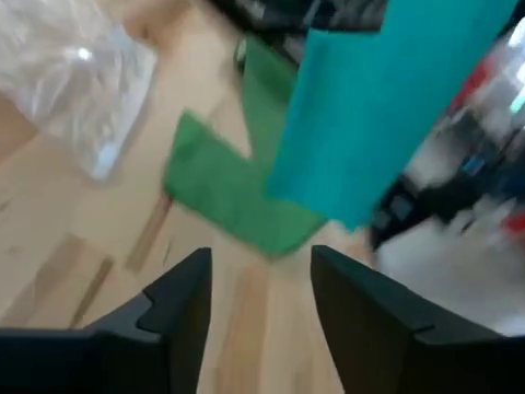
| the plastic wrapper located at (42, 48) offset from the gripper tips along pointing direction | 14.9 centimeters |
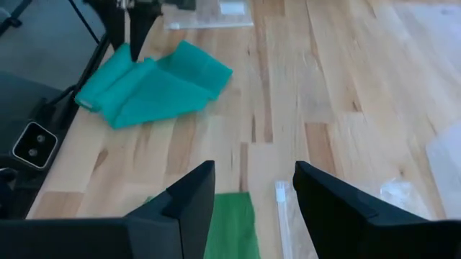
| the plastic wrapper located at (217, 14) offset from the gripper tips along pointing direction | 39.7 centimeters |
